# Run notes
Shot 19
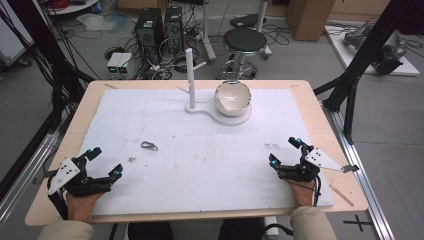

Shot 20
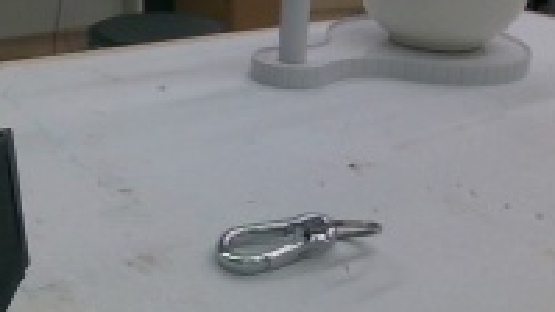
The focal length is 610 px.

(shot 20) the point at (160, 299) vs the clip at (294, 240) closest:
the point at (160, 299)
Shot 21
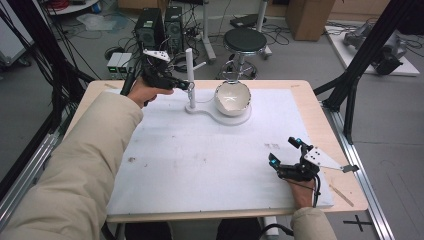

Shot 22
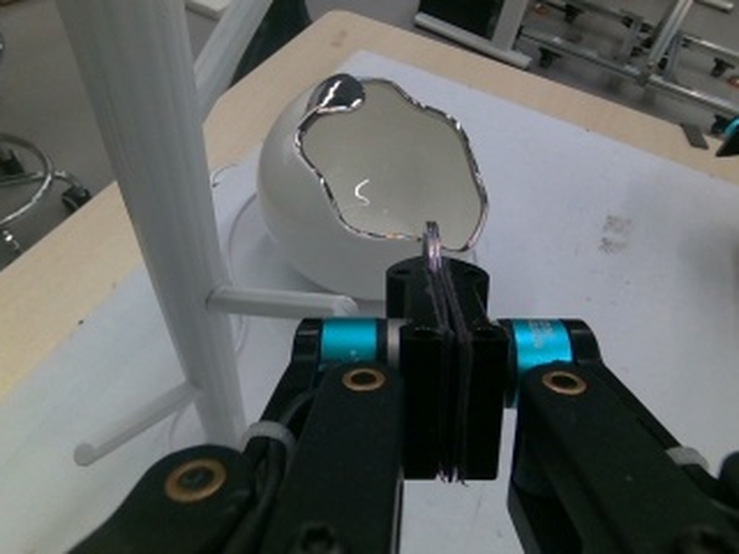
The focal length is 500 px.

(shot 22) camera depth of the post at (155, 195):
11.3 cm
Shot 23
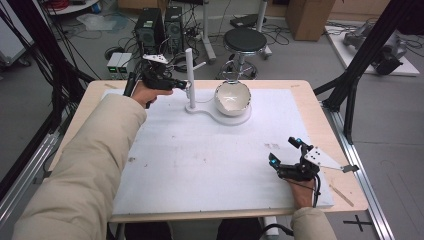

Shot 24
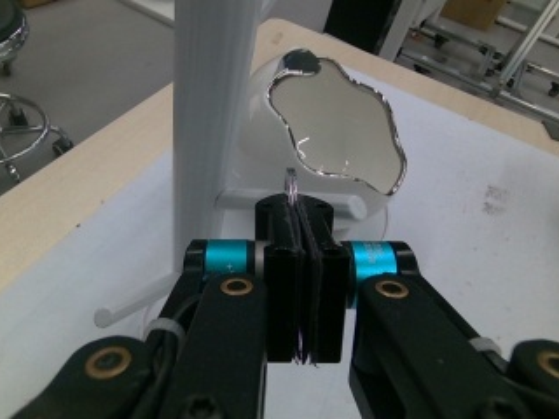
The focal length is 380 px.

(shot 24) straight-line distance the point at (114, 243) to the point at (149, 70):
150.7 cm
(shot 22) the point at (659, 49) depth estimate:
185.7 cm
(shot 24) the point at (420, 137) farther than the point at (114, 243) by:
18.7 cm
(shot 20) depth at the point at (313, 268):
22.1 cm
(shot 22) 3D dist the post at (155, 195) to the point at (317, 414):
7.5 cm
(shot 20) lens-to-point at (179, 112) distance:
36.5 cm
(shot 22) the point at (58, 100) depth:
140.8 cm
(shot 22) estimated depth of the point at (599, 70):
205.0 cm
